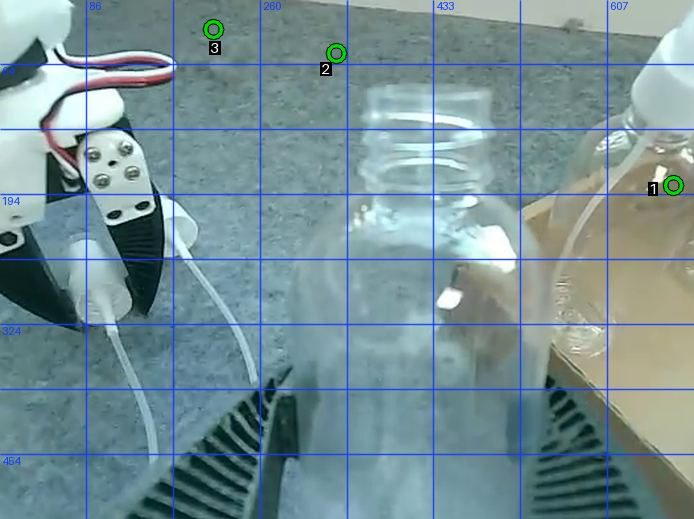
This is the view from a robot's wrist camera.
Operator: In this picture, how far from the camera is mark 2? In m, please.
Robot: Approximately 0.402 m.
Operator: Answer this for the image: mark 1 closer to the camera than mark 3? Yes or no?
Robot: Yes.
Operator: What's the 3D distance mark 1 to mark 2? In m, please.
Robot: Approximately 0.280 m.
